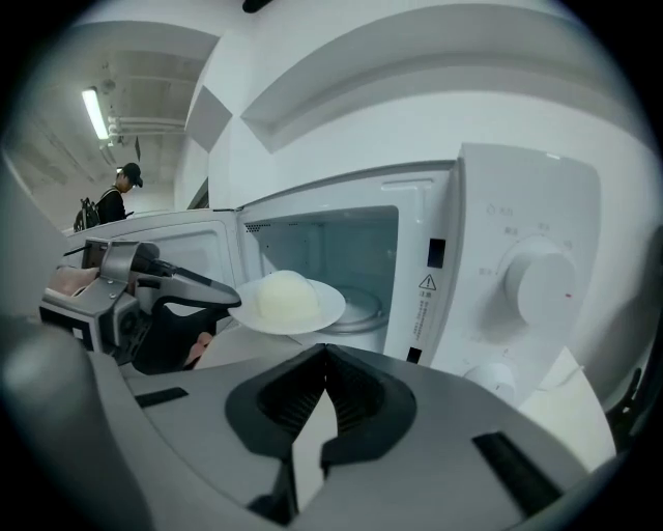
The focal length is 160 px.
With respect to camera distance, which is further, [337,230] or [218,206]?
[218,206]

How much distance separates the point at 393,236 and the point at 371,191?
25.5cm

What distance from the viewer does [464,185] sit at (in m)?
0.064

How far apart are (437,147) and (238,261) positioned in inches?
19.50

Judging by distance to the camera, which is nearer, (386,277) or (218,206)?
(386,277)

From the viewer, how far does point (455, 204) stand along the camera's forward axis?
0.257 feet

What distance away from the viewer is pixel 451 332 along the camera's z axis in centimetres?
8.3

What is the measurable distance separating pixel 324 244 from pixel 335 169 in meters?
0.234

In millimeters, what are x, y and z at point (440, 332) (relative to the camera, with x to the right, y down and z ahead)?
(78, 48, 92)

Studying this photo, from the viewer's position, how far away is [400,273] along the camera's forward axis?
0.126 meters

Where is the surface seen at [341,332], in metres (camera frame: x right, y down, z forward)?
(0.017, 0.104, 0.229)

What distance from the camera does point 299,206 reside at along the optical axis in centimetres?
17.5

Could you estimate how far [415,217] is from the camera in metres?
0.108

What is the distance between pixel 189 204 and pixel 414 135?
213.6 cm

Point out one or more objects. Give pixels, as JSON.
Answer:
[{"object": "plate", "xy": [325, 304]}, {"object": "person", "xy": [116, 196]}, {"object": "round knob", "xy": [540, 280]}]

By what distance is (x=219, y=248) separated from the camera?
0.829ft

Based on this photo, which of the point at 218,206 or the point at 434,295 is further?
the point at 218,206

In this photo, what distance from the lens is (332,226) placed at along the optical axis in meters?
0.452
